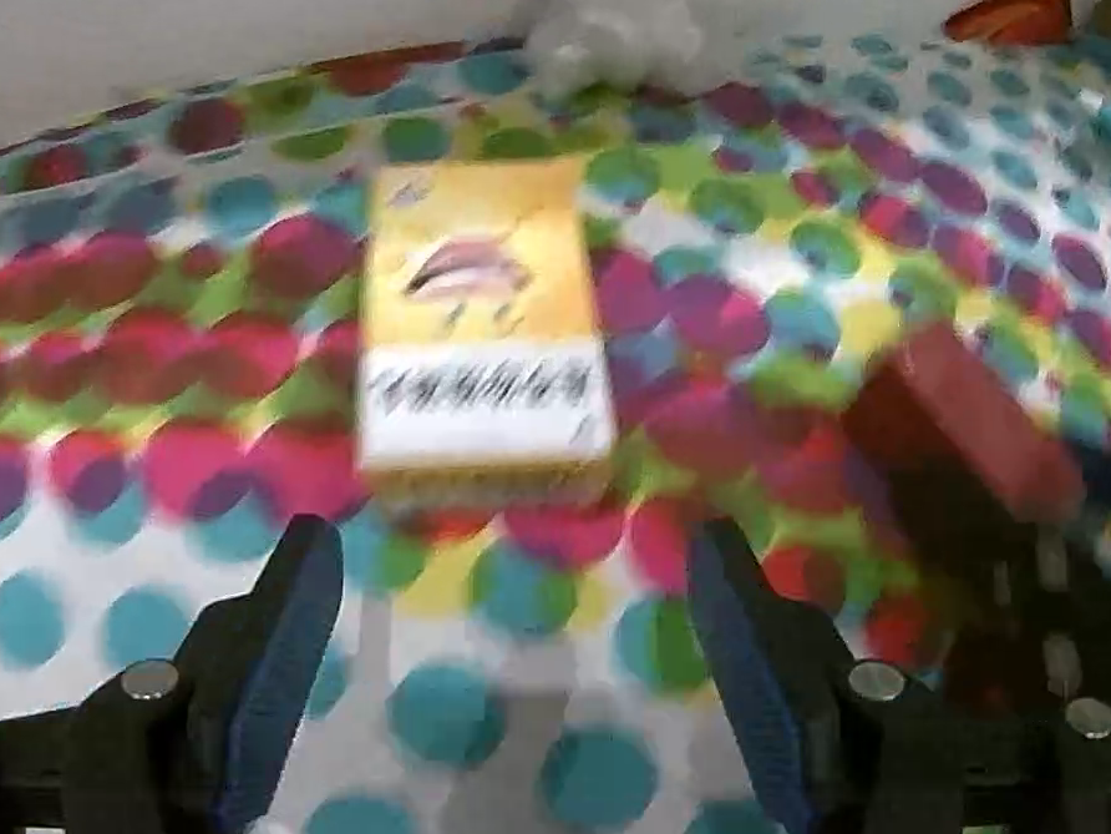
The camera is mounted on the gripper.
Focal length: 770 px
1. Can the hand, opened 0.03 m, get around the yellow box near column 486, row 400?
No
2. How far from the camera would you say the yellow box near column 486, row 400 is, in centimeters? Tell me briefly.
Looking through the camera, the yellow box near column 486, row 400 is about 15.5 cm away.
